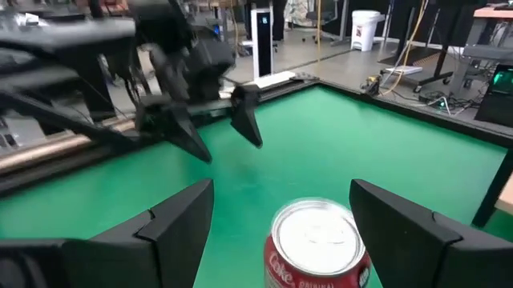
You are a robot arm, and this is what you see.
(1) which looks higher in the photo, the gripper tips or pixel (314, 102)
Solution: pixel (314, 102)
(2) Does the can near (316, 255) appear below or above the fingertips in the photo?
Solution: below
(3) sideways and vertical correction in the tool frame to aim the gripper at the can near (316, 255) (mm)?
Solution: right by 20 mm and down by 52 mm
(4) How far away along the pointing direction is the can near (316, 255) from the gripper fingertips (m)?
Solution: 0.018 m
